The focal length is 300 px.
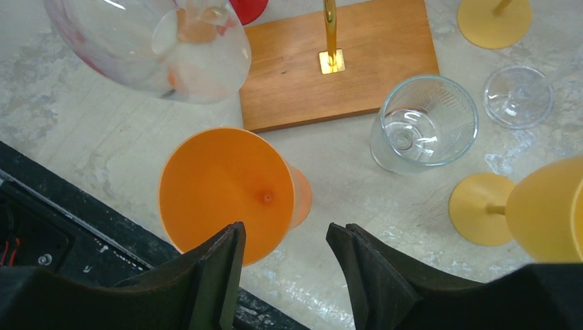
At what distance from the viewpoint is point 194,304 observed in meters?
0.075

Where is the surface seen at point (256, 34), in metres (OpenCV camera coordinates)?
(-0.045, -0.151, 0.335)

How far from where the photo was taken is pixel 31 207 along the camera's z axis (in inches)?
14.59

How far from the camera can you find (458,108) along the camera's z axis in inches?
8.85

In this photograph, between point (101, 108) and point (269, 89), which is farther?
point (101, 108)

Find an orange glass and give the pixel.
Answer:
(227,193)

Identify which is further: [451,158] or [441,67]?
[441,67]

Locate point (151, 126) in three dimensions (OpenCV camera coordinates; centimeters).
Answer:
(-17.8, -5.2, 36.3)

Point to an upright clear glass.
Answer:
(426, 124)

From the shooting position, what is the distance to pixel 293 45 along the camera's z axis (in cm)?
32.7

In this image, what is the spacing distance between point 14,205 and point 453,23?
0.562 meters

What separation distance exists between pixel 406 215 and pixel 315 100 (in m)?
0.155

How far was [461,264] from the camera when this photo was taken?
0.303 meters

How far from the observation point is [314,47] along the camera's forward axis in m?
0.324

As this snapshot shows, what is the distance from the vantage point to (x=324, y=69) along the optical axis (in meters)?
0.320

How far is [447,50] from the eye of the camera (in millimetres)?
325

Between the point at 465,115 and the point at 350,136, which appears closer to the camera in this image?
the point at 465,115

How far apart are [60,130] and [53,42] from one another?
0.121 m

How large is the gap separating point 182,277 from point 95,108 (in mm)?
391

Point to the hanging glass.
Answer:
(151,48)
